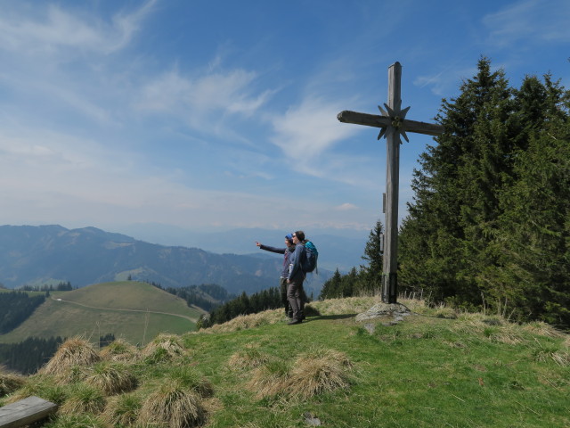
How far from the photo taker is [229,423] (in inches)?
167

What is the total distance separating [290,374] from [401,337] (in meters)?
3.28

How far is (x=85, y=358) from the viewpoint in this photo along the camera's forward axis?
7.50 metres

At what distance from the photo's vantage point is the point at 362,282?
4381cm

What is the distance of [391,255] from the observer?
29.9 ft

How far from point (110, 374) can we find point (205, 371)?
1.68m

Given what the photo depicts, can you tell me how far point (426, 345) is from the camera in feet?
21.9

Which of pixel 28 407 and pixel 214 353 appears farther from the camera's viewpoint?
pixel 214 353

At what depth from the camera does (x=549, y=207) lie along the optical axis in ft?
37.0

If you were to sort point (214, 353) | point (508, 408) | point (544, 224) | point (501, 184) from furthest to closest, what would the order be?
1. point (501, 184)
2. point (544, 224)
3. point (214, 353)
4. point (508, 408)

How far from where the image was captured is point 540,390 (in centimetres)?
470

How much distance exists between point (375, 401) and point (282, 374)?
1.48 meters

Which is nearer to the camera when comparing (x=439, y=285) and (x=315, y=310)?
(x=315, y=310)

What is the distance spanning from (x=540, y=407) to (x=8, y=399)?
27.6 feet

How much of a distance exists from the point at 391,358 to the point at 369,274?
36756 mm

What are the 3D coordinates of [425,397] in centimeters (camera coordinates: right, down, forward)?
(201, 262, 457)

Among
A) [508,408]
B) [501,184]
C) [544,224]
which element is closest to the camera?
[508,408]

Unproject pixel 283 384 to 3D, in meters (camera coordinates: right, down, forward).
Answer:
(-0.02, 2.65, 4.95)

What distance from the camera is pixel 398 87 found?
927 centimetres

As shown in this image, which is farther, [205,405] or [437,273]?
[437,273]

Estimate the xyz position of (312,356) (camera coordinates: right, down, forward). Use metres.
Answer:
(0.49, 2.54, 5.70)

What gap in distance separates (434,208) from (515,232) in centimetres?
751

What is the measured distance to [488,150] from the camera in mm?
15938
